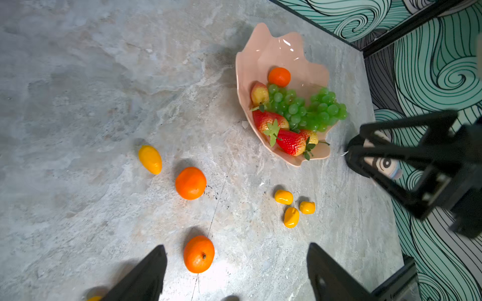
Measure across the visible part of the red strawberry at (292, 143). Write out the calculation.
True size ≈ 5.2 cm
Edge pixels: (277, 138), (305, 148)
Apparent size = sqrt((305 - 277)^2 + (148 - 138)^2) = 30 px
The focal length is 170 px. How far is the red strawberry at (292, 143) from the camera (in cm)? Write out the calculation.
Depth = focal length * true size / apparent size = 170 * 5.2 / 30 = 29.5 cm
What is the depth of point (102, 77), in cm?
22.4
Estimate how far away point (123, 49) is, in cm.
24.1
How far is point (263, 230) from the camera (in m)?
0.305
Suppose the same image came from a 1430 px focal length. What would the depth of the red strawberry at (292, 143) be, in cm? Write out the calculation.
Depth = focal length * true size / apparent size = 1430 * 5.2 / 30 = 247.9 cm
